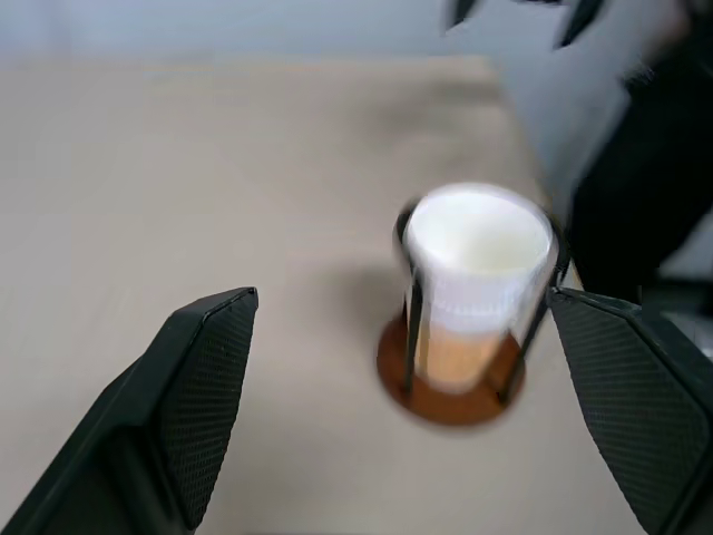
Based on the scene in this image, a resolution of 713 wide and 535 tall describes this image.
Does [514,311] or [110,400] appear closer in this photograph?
[110,400]

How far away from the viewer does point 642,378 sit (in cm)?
7.0

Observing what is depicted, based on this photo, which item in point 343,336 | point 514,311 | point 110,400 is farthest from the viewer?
point 343,336

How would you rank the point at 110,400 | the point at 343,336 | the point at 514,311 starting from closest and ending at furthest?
the point at 110,400, the point at 514,311, the point at 343,336

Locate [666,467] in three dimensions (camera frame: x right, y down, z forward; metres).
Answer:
(0.046, 0.029, 0.064)

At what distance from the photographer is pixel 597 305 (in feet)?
0.280

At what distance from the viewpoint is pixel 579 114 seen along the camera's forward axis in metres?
0.859

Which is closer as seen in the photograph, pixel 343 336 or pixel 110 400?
pixel 110 400

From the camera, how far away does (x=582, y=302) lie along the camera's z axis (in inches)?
3.54

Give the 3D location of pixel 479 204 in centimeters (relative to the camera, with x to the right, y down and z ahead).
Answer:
(7.0, -3.7, 25.2)

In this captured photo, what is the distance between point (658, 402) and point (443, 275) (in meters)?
0.153

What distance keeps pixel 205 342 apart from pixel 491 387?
0.254 meters

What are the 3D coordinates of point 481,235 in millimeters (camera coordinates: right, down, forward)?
(69, -19, 243)

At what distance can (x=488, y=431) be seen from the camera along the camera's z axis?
0.272 meters

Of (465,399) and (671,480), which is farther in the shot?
(465,399)

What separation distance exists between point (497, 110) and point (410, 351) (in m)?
0.404

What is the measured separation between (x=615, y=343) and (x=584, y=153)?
973mm

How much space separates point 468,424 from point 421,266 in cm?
11.6

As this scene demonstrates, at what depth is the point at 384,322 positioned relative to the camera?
0.330m

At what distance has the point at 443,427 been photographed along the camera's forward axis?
275 mm

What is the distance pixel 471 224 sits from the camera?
247 millimetres

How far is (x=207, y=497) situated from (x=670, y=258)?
39.37 inches

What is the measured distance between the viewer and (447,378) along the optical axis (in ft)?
0.925
